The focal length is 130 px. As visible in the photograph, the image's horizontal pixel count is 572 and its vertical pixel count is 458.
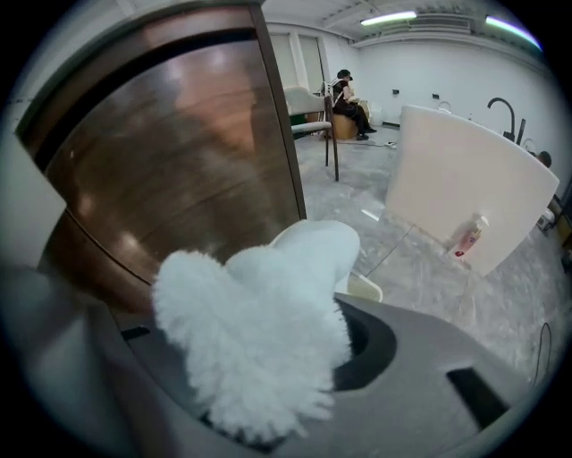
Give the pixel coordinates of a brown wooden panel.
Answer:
(180, 162)

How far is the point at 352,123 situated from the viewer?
209.7 cm

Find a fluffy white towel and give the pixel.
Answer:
[251, 341]

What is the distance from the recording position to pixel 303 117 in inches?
111.52

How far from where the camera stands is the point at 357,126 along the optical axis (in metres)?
2.12
